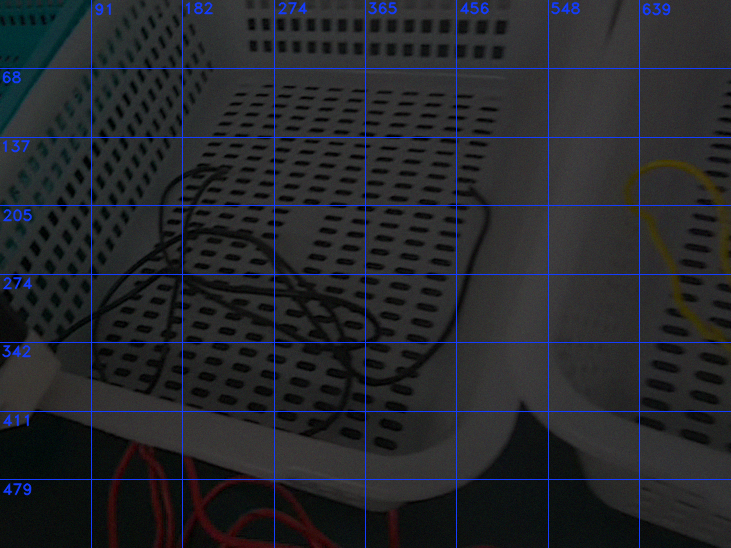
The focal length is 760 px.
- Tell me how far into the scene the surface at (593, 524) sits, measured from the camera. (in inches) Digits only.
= 13.7
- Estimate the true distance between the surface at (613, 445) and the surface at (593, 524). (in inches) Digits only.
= 4.5
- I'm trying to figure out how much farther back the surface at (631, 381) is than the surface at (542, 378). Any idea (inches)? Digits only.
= 4.5
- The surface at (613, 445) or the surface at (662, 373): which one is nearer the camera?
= surface at (613, 445)
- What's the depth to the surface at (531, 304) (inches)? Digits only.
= 11.0
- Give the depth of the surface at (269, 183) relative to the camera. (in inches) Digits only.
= 18.9
